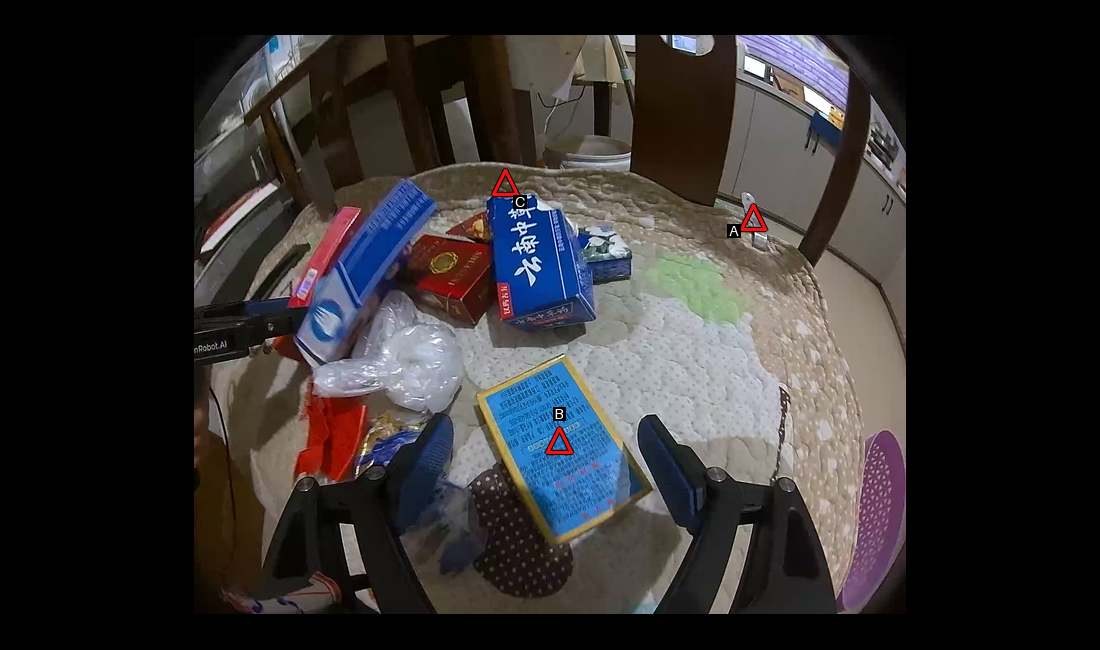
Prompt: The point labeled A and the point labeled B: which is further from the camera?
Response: the point labeled A

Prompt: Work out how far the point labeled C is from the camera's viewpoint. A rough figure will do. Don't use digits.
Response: twenty-six centimetres

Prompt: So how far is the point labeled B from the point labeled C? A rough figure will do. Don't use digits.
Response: twenty-six centimetres

